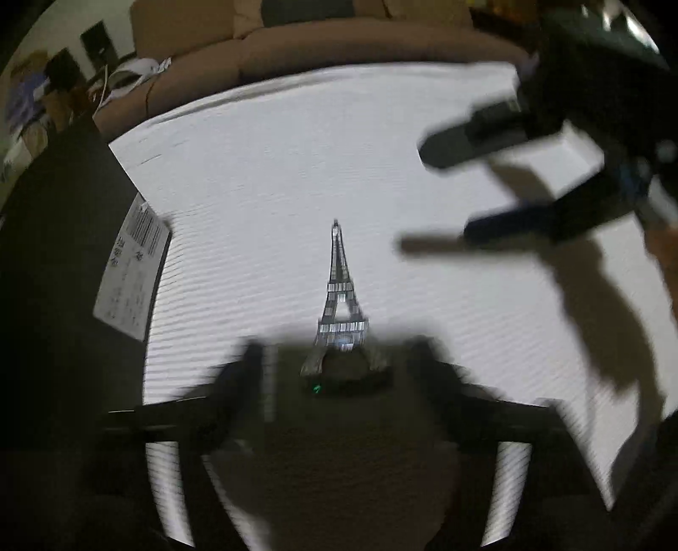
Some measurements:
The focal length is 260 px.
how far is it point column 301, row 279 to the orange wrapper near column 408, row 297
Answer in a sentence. I can't answer that: there isn't an orange wrapper in the photo.
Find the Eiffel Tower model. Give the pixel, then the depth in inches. column 339, row 305, 6.7 inches
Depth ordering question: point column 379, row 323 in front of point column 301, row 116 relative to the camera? yes
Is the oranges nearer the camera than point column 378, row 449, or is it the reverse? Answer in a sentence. This photo doesn't show any oranges.
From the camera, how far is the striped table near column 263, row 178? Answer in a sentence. I'd estimate 9.1 inches.
